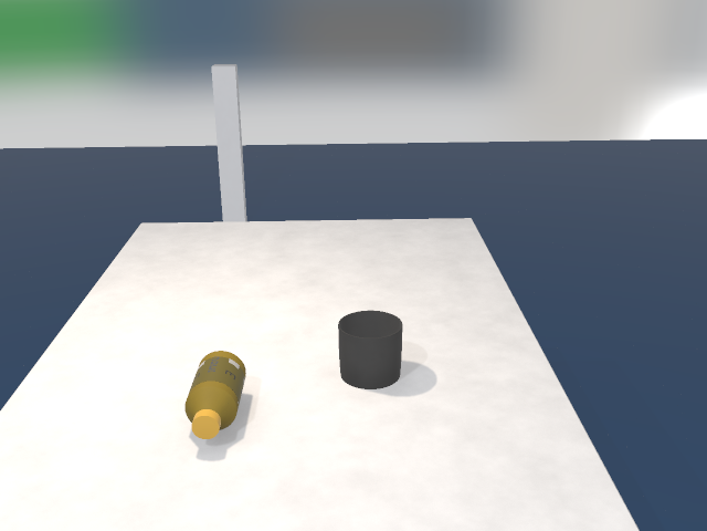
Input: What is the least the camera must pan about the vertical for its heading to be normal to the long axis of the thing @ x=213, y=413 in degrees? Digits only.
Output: 89
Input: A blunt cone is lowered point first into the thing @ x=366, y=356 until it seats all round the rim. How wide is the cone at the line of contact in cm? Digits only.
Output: 7.8
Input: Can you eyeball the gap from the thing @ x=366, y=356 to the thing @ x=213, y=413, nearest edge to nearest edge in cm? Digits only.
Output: 11.9
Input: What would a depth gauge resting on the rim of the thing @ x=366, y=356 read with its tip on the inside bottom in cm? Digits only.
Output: 6.5
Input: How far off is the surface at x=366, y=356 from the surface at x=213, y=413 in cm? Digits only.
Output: 20.3
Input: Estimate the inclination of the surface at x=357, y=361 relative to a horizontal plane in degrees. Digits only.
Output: 89
